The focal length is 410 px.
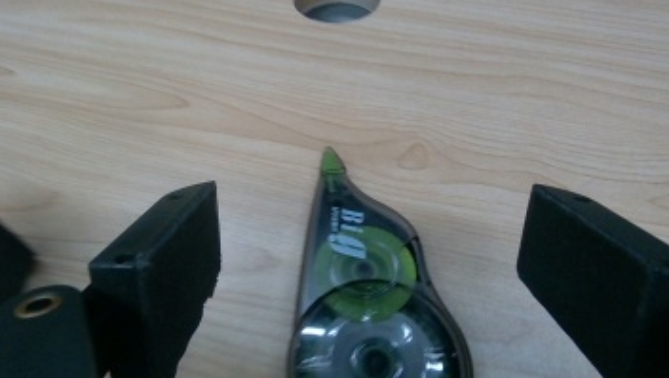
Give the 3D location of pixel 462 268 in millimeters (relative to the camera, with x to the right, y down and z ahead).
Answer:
(43, 27, 139)

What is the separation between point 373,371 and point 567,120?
13.7cm

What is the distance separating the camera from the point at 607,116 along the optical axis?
0.586ft

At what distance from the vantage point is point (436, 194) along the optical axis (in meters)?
0.157

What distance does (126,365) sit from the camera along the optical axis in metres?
0.068

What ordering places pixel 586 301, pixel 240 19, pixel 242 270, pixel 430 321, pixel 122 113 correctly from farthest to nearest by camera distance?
pixel 240 19 > pixel 122 113 > pixel 242 270 > pixel 430 321 > pixel 586 301

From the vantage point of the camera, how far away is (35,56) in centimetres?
21.3

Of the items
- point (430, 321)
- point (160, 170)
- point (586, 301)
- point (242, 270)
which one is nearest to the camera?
point (586, 301)

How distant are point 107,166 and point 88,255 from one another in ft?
0.136

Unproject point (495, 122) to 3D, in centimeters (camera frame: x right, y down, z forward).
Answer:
(6.9, -2.9, 17.8)

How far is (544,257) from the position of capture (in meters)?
0.091

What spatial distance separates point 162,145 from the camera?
0.174 meters

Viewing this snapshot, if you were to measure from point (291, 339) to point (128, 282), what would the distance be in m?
0.063

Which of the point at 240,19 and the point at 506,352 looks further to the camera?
the point at 240,19

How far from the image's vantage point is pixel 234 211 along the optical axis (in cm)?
15.4

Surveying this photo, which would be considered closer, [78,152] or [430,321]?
[430,321]

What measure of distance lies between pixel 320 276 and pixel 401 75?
11.5cm

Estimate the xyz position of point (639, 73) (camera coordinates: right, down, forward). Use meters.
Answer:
(0.143, -0.055, 0.195)

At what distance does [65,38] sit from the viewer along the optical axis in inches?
8.74

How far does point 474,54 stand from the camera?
0.205 meters

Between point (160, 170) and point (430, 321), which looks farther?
point (160, 170)

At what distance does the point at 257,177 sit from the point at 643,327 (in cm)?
12.9

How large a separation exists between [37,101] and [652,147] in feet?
0.894
